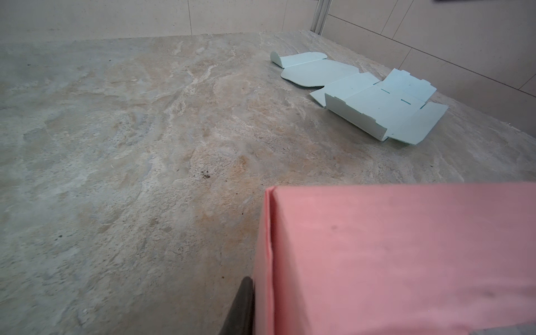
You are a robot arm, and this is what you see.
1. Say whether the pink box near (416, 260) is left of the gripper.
no
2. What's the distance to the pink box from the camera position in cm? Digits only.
5.0
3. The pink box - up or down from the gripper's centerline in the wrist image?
up
